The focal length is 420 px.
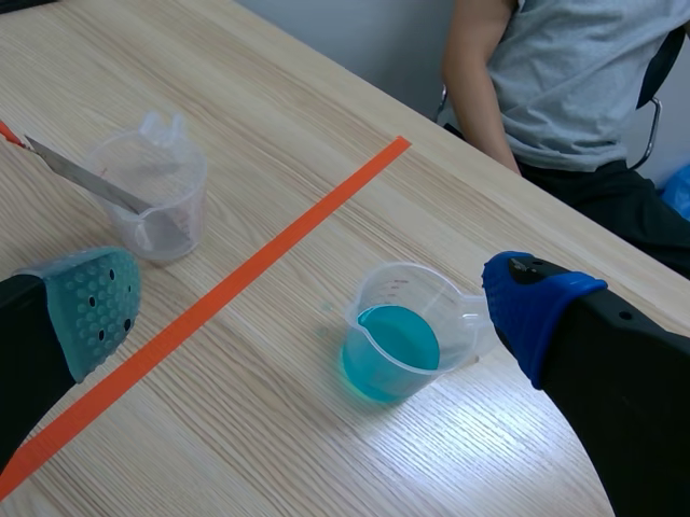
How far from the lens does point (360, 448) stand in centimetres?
33.0

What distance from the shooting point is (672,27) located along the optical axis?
0.73 m

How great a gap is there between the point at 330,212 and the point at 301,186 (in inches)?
1.83

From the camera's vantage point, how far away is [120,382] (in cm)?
32.2

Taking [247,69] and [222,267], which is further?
[247,69]

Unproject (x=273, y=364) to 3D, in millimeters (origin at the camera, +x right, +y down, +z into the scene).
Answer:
(-66, 91, 354)

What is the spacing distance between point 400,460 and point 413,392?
2.12 inches

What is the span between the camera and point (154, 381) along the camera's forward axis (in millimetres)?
328

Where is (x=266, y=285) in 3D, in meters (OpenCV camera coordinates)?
(-0.079, 0.027, 0.394)

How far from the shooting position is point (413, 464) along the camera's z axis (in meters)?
0.33

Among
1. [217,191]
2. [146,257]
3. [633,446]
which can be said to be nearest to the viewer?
[633,446]

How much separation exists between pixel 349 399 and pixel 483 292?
0.600 feet

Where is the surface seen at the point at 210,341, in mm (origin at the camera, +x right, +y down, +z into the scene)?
(-118, 72, 354)

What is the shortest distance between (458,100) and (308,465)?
2.241 ft

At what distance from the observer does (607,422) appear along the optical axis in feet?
0.24

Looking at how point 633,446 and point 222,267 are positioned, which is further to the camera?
point 222,267

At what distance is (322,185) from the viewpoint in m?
0.48

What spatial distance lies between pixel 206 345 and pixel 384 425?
0.16 m

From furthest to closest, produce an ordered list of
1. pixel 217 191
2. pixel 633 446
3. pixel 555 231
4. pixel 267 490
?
pixel 555 231, pixel 217 191, pixel 267 490, pixel 633 446

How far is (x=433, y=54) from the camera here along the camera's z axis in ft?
3.29

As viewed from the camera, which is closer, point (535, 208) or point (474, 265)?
point (474, 265)

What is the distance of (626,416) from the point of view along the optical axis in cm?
6.9

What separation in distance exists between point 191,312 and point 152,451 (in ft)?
0.37
